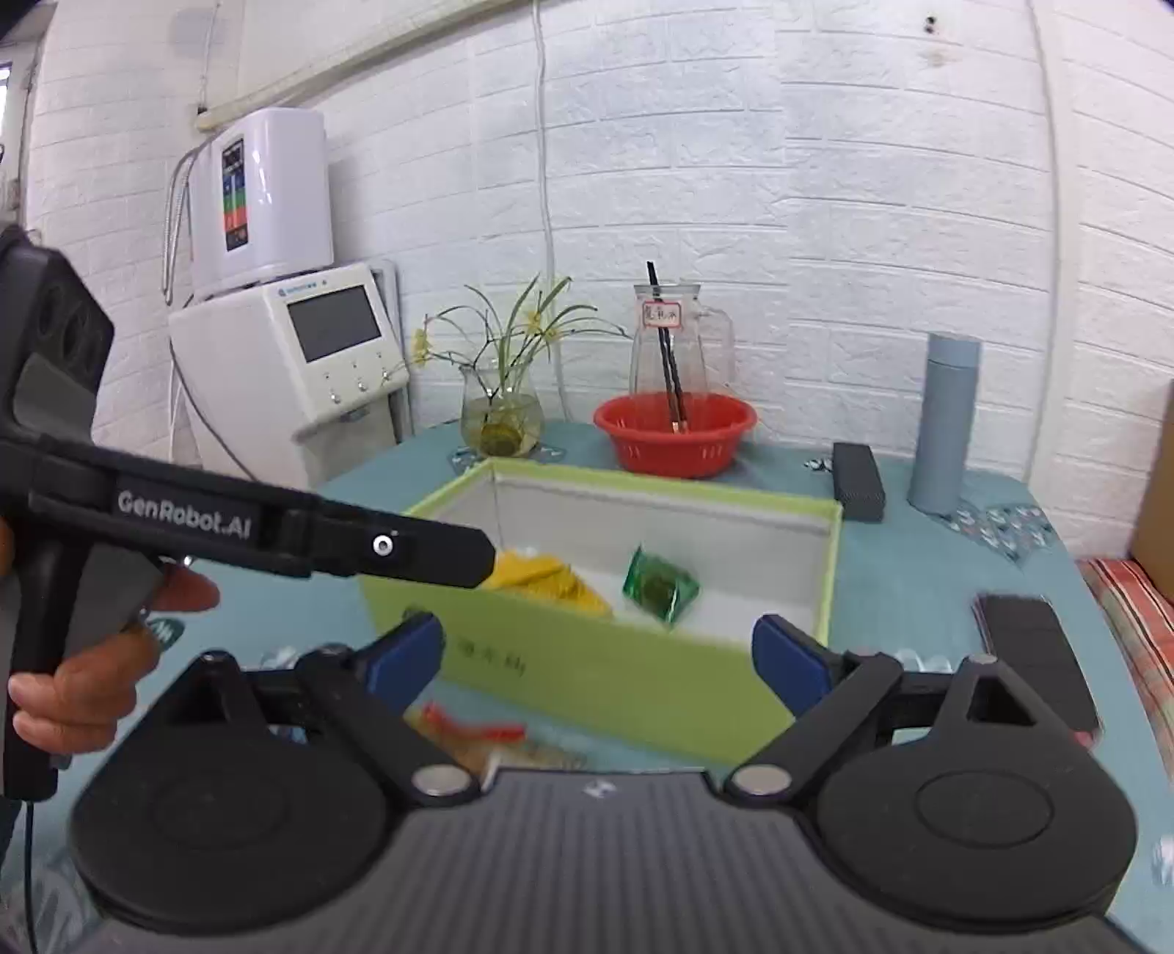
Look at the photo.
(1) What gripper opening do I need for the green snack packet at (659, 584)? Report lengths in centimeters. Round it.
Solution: 5 cm
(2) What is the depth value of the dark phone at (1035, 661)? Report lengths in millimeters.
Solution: 282 mm
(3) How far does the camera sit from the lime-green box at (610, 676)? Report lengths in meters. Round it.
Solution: 0.26 m
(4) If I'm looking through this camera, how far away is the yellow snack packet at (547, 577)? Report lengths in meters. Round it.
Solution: 0.38 m
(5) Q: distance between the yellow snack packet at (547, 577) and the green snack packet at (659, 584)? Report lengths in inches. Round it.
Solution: 3 in
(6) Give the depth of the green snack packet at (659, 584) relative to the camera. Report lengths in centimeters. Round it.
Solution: 38 cm
